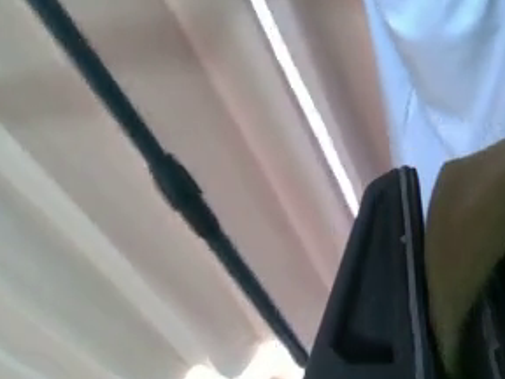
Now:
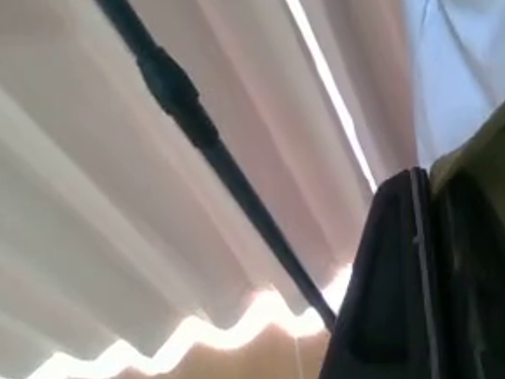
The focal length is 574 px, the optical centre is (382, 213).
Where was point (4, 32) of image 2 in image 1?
[38, 114]
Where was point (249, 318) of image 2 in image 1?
[254, 369]
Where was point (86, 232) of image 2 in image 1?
[102, 288]
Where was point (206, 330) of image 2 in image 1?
out of view
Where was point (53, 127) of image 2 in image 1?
[76, 194]
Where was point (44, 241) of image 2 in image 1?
[63, 295]
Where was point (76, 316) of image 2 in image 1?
[88, 366]
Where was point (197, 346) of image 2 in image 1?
out of view
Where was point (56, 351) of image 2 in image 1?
out of view
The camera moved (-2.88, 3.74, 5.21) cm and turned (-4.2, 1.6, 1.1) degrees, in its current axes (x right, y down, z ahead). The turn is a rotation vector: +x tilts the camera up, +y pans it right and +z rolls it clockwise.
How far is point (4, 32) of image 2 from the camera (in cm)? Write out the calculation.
In image 1: (38, 114)
Lens distortion: small
Without the rotation = (38, 114) rotated by (4.2, -1.6, -1.1) degrees = (8, 75)
Parallax in y = 75 - 32 = 43 px
Pixels from centre = 75 - 213 = -138 px
Depth = (focal length * move down - pixels from centre * move ahead) / parallax = (574 * 3.74 - (-138) * 5.21) / 43 = (2146.76 - (-718.98)) / 43 = 2865.74 / 43 = 66.6 cm
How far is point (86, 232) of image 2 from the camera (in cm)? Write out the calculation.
In image 1: (102, 288)
Lens distortion: small
Without the rotation = (102, 288) rotated by (4.2, -1.6, -1.1) degrees = (85, 252)
Parallax in y = 252 - 232 = 20 px
Pixels from centre = 252 - 213 = 39 px
Depth = (focal length * move down - pixels from centre * move ahead) / parallax = (574 * 3.74 - 39 * 5.21) / 20 = (2146.76 - 203.19) / 20 = 1943.57 / 20 = 97.2 cm
